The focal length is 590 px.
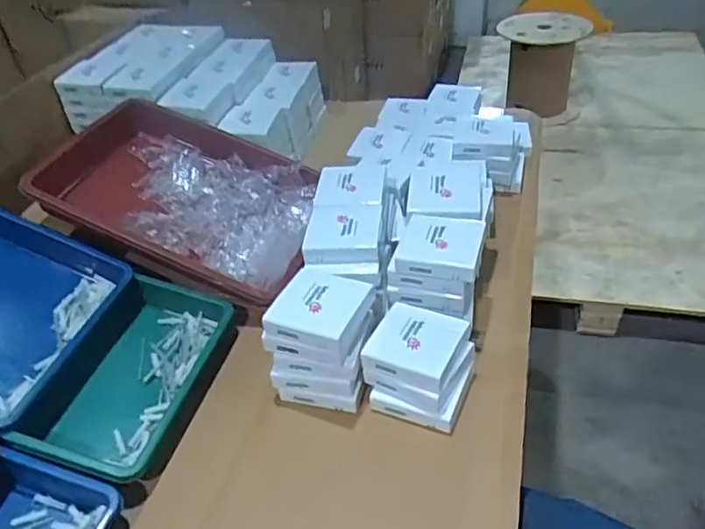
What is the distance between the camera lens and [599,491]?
1.297m

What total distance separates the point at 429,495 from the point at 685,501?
3.416ft

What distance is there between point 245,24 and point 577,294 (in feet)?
3.717

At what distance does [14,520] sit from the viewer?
52.7 cm

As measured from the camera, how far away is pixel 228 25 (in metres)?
1.587

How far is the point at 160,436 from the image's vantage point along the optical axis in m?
0.584

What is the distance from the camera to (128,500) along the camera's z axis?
1.844 ft

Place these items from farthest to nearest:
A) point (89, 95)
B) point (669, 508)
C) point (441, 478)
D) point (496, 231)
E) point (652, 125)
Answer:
point (652, 125) → point (669, 508) → point (89, 95) → point (496, 231) → point (441, 478)

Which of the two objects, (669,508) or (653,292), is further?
(653,292)

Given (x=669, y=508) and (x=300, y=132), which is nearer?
(x=300, y=132)

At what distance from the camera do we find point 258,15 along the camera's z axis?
1.476 meters

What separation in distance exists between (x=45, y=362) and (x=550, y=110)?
233.5cm

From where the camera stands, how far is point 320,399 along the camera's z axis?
608 millimetres

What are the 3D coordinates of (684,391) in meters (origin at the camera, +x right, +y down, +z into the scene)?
(0.840, 0.322, 1.494)

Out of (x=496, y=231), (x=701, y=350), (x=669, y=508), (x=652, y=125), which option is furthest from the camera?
(x=652, y=125)

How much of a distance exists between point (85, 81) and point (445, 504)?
0.764m

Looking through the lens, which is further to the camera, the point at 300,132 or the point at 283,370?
the point at 300,132

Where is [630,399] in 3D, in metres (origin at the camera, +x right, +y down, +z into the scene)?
(0.685, 0.333, 1.453)

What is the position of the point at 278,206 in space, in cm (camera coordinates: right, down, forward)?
(-10.2, -7.9, 80.7)

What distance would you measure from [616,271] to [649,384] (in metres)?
0.325

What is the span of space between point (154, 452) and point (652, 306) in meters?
1.408

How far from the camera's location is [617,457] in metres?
1.337

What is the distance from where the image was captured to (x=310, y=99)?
1.012m
